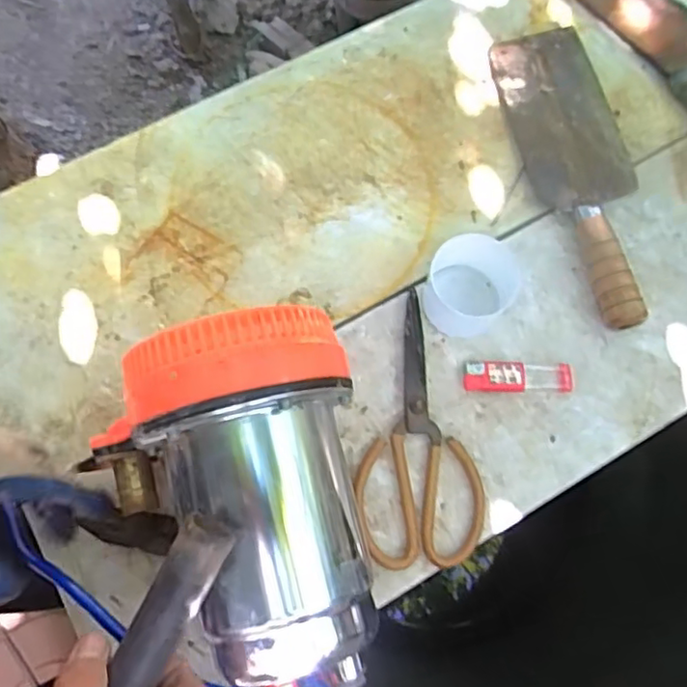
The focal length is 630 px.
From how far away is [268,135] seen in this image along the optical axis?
55.9 cm

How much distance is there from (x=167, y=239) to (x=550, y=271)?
0.322 m

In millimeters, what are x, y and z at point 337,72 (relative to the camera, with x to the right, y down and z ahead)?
(-6, -250, 584)

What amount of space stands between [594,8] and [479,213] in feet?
0.851

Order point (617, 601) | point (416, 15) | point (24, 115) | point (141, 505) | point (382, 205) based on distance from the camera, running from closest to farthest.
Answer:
point (141, 505) < point (382, 205) < point (416, 15) < point (617, 601) < point (24, 115)

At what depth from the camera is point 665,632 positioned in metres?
0.840

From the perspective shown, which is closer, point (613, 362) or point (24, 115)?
point (613, 362)

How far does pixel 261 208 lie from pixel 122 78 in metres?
0.996

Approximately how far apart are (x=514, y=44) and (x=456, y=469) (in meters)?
0.404

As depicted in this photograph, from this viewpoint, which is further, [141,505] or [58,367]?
[58,367]

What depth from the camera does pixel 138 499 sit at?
1.359ft

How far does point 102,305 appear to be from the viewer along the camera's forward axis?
50.3 cm

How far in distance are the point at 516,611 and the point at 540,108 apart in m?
0.791

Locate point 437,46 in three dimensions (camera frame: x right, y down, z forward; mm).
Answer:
(89, -281, 598)

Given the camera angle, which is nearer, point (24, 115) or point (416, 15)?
point (416, 15)

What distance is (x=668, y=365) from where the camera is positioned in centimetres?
50.8

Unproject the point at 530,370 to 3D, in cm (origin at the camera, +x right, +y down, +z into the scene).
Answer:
(14.7, 2.1, 49.6)

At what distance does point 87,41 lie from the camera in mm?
1390

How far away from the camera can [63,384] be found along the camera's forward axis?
48.5cm

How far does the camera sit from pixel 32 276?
0.509 meters

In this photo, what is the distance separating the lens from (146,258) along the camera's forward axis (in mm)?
518

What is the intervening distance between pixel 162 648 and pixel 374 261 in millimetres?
326

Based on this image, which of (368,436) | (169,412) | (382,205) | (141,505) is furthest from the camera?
(382,205)
